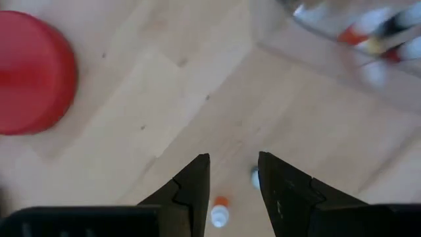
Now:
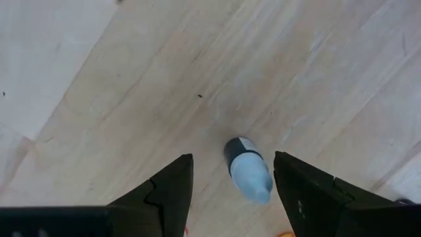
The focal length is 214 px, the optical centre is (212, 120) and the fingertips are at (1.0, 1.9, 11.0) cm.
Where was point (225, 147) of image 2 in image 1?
[250, 169]
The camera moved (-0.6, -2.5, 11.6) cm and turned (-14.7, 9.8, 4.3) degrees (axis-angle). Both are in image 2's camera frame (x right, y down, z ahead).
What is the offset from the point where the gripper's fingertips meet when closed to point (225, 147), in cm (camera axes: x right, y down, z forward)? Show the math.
In image 1: (250, 169)
Lens distortion: small
Corrected for the turn = (250, 169) rotated by (14.7, -9.8, -4.3) degrees = (214, 111)
Shift in y = 111 - 147 = -36 px
Pixels from centre = 111 - 120 = -9 px
Depth = (focal length * move down - pixels from centre * move ahead) / shift = (214 * (-2.5) - (-9) * 11.6) / (-36) = (-535 - (-104.4)) / (-36) = -430.6 / (-36) = 12.0 cm
Right of the camera = (x - centre x) * depth / focal length = (225 - 212) * 12.0 / 214 = 0.7 cm
Down from the camera = (y - centre y) * depth / focal length = (147 - 120) * 12.0 / 214 = 1.5 cm
Offset = (right, down, depth) - fingertips = (0.7, 1.5, 12.0) - (1.0, 1.9, 11.0) = (-0.3, -0.4, 1.0) cm
Between the fingers? maybe
